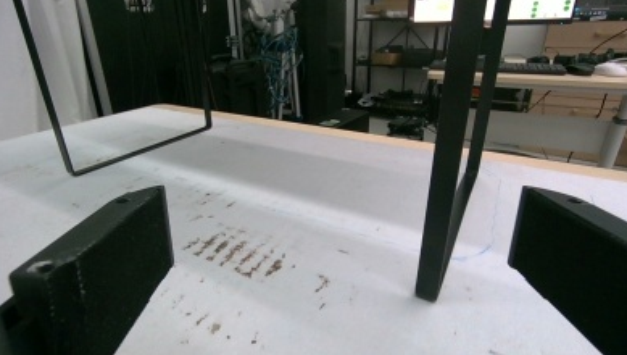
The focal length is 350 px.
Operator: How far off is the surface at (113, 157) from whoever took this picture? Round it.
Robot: 0.4 metres
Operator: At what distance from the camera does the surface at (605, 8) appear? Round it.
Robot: 1.2 metres
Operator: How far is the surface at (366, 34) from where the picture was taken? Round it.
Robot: 3.2 metres
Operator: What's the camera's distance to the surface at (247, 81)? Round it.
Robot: 2.1 metres
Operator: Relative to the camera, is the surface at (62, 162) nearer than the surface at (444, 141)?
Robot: no
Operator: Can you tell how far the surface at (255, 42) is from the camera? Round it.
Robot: 2.6 metres
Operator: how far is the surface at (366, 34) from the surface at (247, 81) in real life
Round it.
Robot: 1.6 metres
